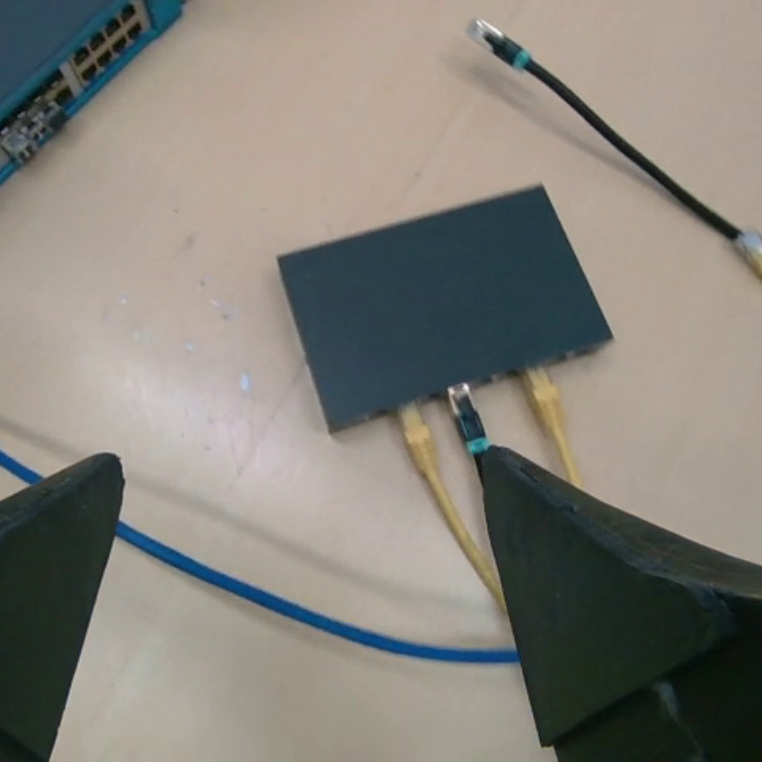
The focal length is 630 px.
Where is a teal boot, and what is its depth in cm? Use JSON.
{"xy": [465, 416], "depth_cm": 32.2}
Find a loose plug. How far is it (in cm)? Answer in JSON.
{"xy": [491, 32], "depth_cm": 37.9}
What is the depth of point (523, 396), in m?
0.34
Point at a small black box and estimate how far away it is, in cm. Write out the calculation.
Pixel: (446, 304)
Edge pixels: (302, 346), (577, 258)
Apparent size = √((577 - 302)² + (346 - 258)²) = 289 px
Physical size ≈ 15.6 cm
Distance from the camera = focal length × physical size / apparent size = 630 × 15.6 / 289 = 34.0 cm
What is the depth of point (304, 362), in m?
0.35
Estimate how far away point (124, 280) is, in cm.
36.5
